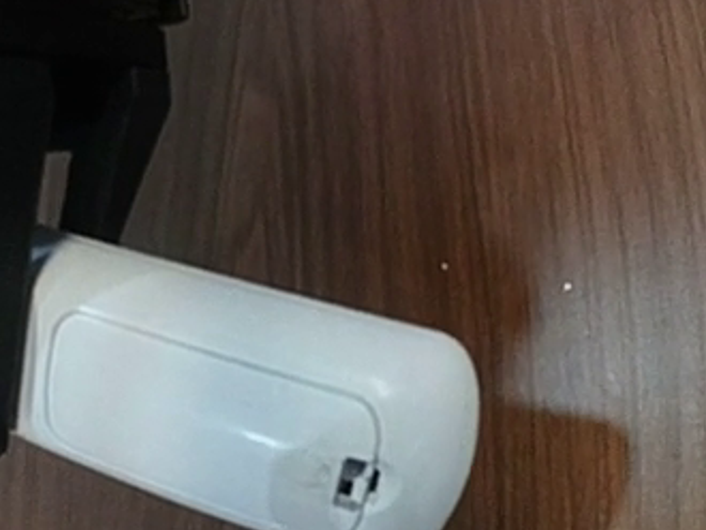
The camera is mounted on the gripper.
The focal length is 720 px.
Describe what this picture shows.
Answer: A white, rounded plastic device that looks like the back of a remote control lies on a brown wood-grain surface, with black gripper parts at the left edge.
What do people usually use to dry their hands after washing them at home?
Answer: A towel
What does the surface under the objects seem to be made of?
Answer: It seems to be made of dark brown wood or a wood-look laminate.
what is distance between the white remote control at column 238, row 404 and the surface at column 546, row 148
Report lengths in mm.
Answer: About 152 mm.
